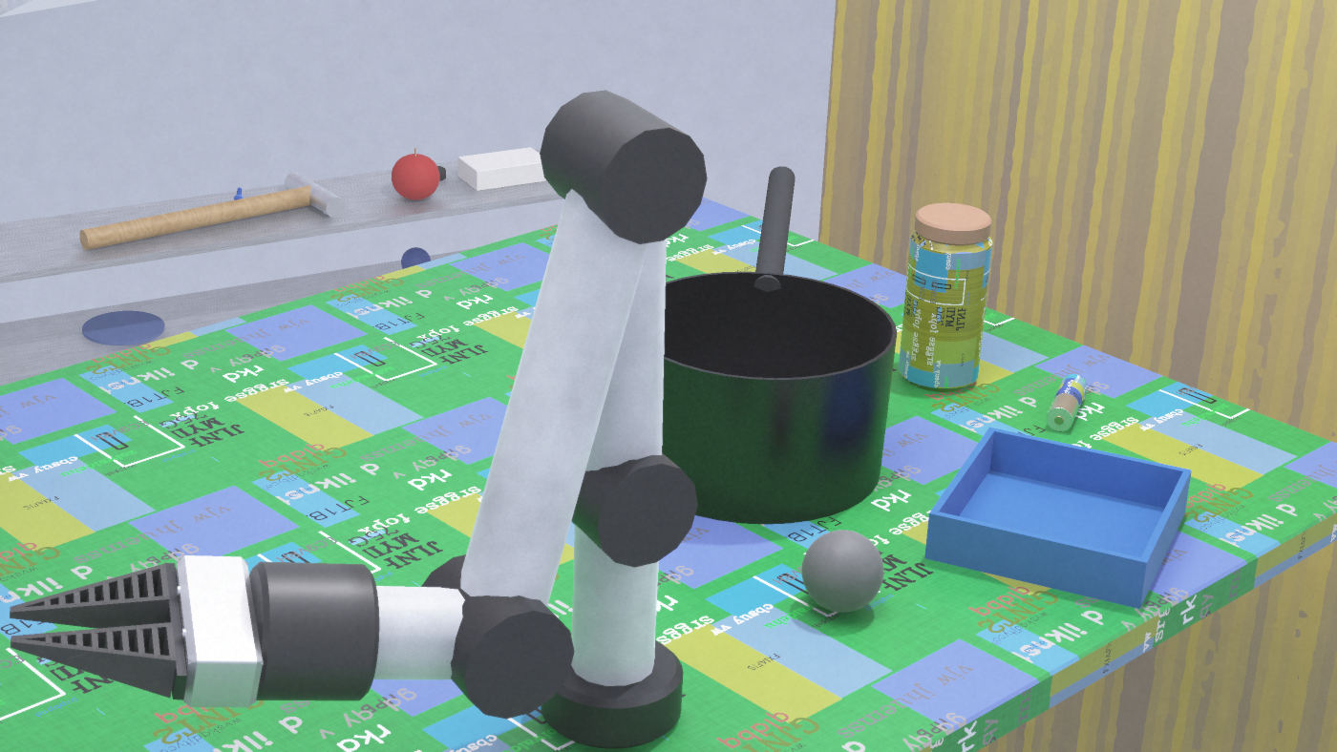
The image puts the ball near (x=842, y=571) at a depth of 1.46 m.
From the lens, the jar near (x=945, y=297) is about 1.77 m away.
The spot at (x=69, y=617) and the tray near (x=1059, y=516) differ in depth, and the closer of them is the spot at (x=69, y=617).
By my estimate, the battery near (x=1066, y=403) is 1.75 m from the camera.
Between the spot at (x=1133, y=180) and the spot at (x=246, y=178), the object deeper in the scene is the spot at (x=246, y=178).
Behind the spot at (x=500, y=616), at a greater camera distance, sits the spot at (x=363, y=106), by 4.18 m.
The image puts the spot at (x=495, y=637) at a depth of 1.18 m.
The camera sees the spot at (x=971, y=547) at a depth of 1.54 m.
